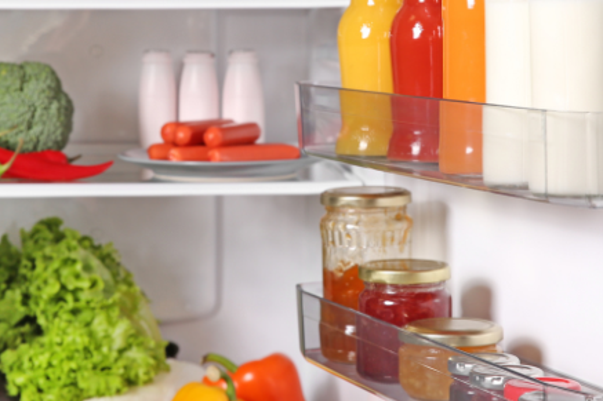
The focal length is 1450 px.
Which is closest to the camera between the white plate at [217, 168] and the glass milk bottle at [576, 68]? The glass milk bottle
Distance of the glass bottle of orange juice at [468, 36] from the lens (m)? 1.127 metres
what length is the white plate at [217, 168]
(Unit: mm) 211 millimetres
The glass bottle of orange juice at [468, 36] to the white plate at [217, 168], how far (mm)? 520 millimetres
